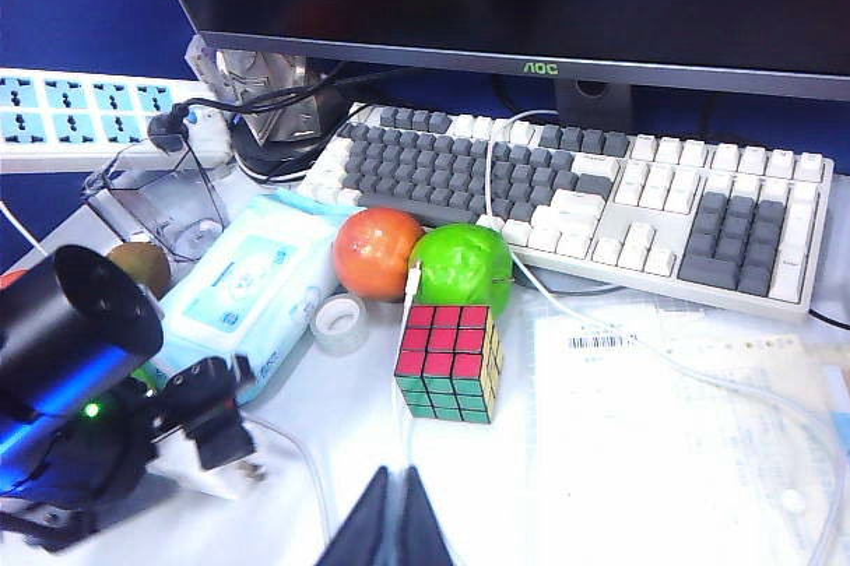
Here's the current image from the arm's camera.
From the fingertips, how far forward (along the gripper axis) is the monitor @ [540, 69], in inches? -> Still 14.0 inches.
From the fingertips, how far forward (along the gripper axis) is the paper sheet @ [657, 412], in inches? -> Still 9.0 inches.
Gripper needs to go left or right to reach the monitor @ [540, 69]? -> Right!
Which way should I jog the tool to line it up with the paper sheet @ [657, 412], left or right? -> Confirmed: right.
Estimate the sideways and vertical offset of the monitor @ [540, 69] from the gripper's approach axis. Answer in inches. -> To center the monitor @ [540, 69] on the tool axis, the gripper moves 2.3 inches to the right and 1.9 inches down.
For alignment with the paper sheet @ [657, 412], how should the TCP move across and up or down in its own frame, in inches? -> Shift 5.3 inches to the right and 9.2 inches down.
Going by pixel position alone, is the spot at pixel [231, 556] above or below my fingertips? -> The spot at pixel [231, 556] appears below the fingertips in the image.
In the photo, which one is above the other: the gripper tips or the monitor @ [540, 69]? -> In the photo, the monitor @ [540, 69] is above the gripper tips.
